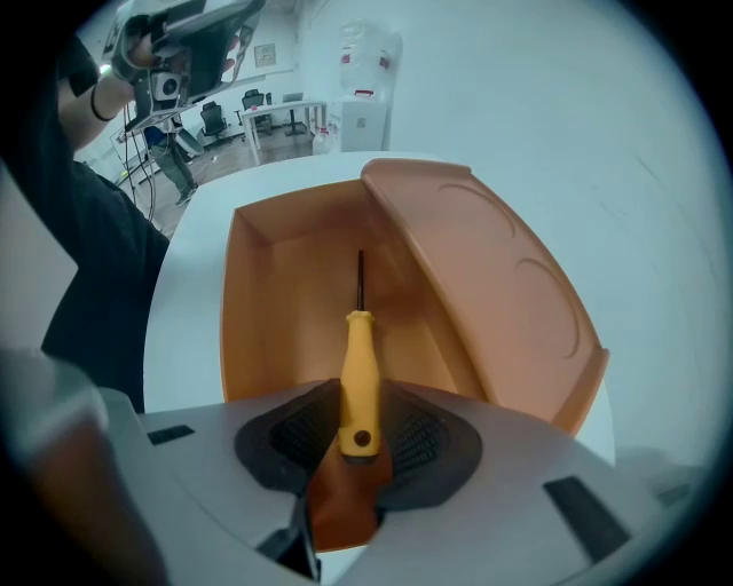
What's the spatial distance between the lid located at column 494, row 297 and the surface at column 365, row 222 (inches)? ~6.1in
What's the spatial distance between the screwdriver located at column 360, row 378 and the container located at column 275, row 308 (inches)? ~4.0in
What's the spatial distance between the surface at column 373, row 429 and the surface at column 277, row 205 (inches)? ~7.5in
